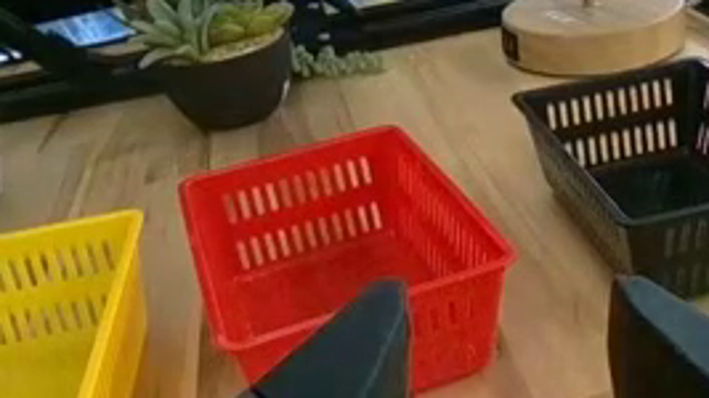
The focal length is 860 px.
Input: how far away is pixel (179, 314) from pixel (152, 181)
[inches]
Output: ~6.6 inches
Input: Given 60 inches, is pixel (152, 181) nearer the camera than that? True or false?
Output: true
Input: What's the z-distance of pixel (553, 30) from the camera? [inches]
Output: ~24.3 inches
